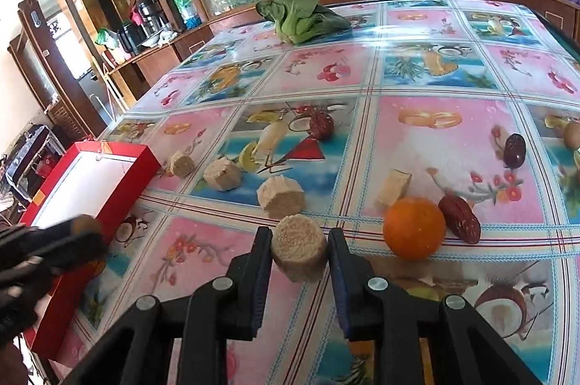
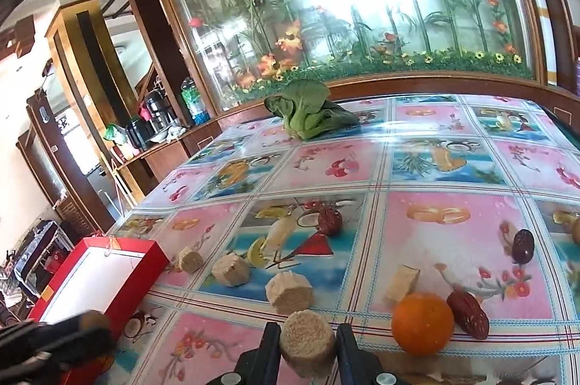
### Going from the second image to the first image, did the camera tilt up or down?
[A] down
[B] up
[A]

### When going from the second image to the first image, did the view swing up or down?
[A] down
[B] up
[A]

